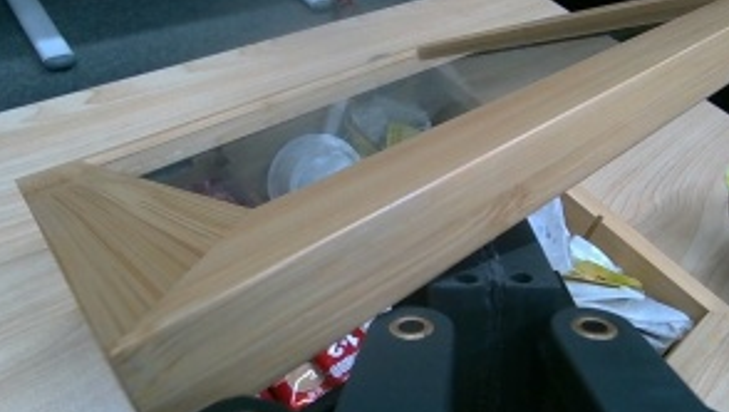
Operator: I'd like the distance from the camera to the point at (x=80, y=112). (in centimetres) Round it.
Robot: I'd estimate 38 centimetres.
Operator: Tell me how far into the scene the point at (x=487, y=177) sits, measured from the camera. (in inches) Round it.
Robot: It's roughly 3 inches from the lens.
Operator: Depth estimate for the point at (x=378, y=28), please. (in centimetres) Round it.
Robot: It's roughly 50 centimetres from the lens.
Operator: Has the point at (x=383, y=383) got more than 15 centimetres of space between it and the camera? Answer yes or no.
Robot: no
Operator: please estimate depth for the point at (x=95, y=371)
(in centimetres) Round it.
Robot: Around 27 centimetres.
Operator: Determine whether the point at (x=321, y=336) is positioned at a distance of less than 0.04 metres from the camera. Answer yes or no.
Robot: no
